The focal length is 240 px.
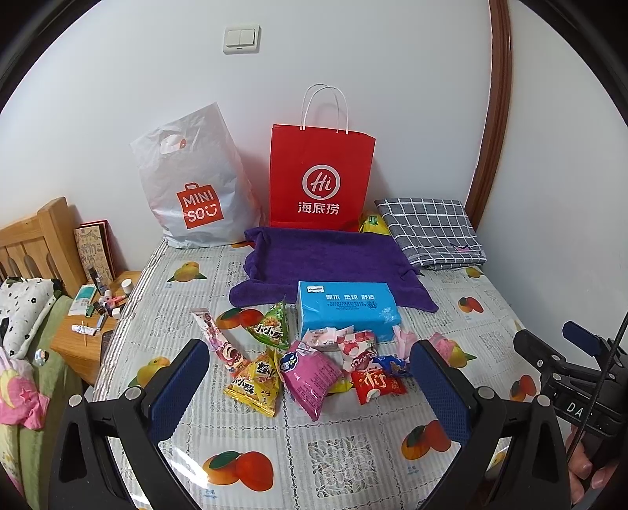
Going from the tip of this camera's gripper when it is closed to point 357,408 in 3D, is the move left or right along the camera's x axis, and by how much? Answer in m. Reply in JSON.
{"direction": "right", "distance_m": 0.063}

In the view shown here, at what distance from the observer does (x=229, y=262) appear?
1.619ft

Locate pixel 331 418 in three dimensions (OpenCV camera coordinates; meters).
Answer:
(0.028, 0.186, 0.265)

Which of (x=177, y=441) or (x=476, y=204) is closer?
(x=177, y=441)

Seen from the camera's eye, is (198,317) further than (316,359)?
Yes

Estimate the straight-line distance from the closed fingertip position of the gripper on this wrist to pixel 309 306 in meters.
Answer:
0.215

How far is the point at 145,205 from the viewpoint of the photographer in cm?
58.2

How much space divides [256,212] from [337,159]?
0.731ft

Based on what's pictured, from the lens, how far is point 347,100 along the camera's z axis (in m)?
0.499

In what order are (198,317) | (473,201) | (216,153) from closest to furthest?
(198,317) → (216,153) → (473,201)

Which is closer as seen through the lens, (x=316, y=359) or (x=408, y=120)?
(x=316, y=359)

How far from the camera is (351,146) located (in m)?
0.462

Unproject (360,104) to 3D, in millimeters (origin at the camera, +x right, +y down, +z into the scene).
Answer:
(130, -438, 509)

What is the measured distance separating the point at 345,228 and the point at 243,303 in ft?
1.050

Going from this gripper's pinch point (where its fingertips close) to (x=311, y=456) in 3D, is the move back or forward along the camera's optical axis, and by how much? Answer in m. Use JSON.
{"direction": "forward", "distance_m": 0.094}

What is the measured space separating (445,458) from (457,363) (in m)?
0.173

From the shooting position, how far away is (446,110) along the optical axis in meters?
0.519

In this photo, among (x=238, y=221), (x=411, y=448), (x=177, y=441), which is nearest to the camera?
(x=177, y=441)

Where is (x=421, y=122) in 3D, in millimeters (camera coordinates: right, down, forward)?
(323, -435, 545)

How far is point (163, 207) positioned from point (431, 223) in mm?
707

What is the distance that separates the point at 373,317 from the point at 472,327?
25.9 centimetres

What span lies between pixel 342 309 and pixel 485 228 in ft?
2.294

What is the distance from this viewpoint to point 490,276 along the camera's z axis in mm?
672

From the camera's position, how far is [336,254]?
555 millimetres

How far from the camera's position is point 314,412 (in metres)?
0.237

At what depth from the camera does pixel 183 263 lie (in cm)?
47.8

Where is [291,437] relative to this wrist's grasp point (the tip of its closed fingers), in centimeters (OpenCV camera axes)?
(-2.2, 16.5, 11.2)
